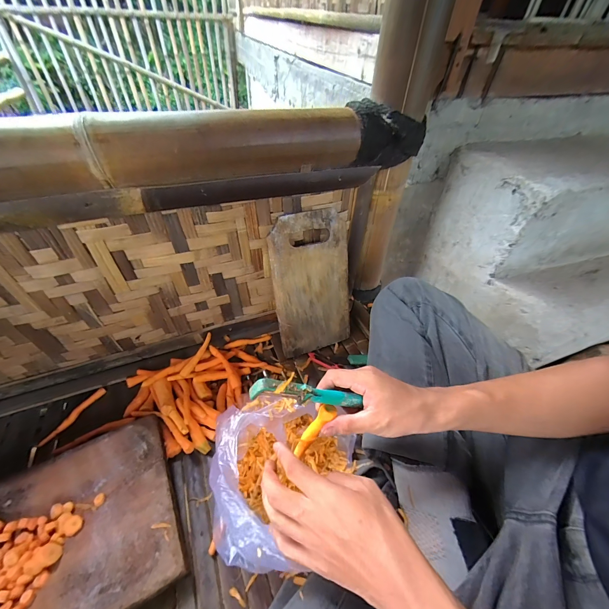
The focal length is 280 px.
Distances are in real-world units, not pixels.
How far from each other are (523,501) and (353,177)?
0.49 meters

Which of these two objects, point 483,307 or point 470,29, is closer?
point 470,29

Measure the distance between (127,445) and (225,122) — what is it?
0.50 m

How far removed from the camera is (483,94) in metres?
0.81

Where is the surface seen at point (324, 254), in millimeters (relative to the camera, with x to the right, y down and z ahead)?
(37, -94, 526)

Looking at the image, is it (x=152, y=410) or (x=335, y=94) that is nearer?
(x=152, y=410)

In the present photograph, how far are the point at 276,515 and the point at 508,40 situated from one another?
1.15m

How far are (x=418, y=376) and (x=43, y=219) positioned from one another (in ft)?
1.75

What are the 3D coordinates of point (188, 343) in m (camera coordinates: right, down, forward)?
(-0.243, 0.081, 0.585)

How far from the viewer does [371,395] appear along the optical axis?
30.4cm

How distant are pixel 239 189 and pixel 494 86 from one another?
34.20 inches

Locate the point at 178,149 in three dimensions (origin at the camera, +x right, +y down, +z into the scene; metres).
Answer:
(-0.160, -0.197, 0.356)

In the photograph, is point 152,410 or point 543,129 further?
point 543,129

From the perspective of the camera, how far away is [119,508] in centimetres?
38.4

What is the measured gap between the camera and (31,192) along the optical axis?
0.32 meters

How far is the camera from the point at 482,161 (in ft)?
2.68

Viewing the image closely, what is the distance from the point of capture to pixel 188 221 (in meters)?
0.43

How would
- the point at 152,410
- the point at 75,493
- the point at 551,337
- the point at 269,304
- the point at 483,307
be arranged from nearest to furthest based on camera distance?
the point at 75,493, the point at 152,410, the point at 269,304, the point at 551,337, the point at 483,307

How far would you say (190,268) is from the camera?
1.576 feet

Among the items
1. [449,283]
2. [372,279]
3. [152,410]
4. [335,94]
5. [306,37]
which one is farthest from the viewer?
[306,37]

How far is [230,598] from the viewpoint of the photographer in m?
0.34

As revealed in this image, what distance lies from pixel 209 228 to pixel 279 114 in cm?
19.5

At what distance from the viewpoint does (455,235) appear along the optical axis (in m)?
0.96
